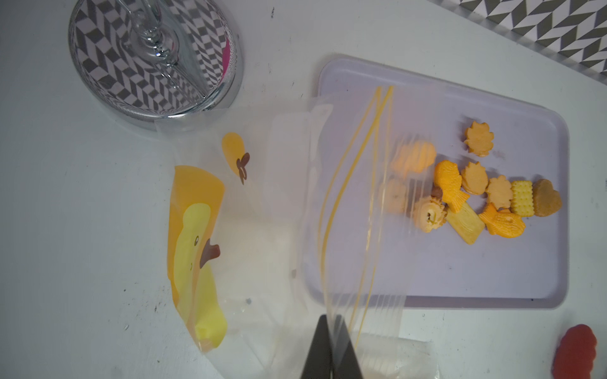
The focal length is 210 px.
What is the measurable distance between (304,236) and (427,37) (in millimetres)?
307

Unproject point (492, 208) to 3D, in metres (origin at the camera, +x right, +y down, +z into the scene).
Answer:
(0.236, 0.012, 0.285)

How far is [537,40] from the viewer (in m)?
0.325

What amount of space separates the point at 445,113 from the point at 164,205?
1.179 feet

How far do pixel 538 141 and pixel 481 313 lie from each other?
0.835 ft

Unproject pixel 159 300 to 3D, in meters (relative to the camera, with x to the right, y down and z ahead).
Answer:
(-0.157, 0.096, 0.212)

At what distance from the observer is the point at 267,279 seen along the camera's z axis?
23.3cm

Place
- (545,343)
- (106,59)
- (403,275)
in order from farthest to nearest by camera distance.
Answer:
1. (545,343)
2. (403,275)
3. (106,59)

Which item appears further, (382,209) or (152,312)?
(382,209)

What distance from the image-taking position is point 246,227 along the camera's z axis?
0.233 metres

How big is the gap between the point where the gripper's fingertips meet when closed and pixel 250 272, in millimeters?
154

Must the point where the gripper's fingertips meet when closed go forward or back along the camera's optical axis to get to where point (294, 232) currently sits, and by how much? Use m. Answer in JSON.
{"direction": "forward", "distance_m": 0.150}

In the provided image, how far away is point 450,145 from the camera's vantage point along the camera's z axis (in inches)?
11.26

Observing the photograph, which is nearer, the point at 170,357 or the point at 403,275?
the point at 170,357

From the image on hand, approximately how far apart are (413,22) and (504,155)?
0.217 metres

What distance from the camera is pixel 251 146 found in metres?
0.245

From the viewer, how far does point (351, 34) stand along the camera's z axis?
273mm

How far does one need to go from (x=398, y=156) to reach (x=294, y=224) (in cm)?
15.9

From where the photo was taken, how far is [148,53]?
0.673 feet

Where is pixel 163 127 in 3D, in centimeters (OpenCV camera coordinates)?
(-15.6, -6.8, 21.7)

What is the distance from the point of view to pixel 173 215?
21.4 centimetres

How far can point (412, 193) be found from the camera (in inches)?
10.97

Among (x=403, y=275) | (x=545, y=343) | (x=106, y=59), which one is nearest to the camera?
(x=106, y=59)

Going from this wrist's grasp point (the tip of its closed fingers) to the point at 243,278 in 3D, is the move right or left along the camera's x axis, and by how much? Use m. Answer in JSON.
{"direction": "left", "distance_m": 0.078}

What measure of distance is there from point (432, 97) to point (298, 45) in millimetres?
186

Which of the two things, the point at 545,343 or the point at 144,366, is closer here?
the point at 144,366

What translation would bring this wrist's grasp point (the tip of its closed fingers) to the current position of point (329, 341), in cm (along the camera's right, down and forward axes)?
(0.5, -0.2, -1.9)
